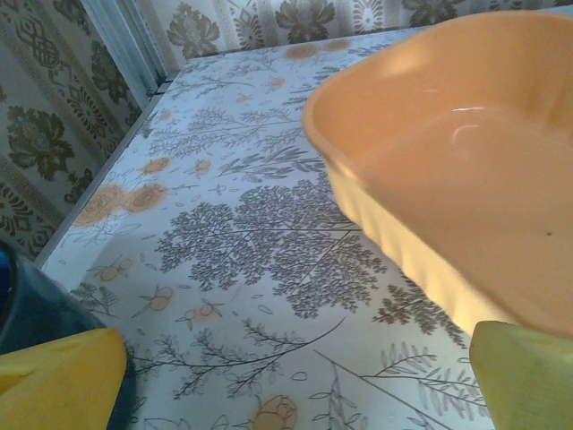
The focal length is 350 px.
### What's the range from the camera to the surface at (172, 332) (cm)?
~18 cm.

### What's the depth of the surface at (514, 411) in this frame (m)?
~0.08 m.

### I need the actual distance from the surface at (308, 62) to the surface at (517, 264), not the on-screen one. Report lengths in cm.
~29 cm.

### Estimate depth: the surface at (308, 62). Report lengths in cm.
~37 cm.

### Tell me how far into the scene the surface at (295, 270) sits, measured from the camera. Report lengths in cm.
~20 cm.

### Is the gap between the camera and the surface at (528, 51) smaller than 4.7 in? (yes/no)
No.

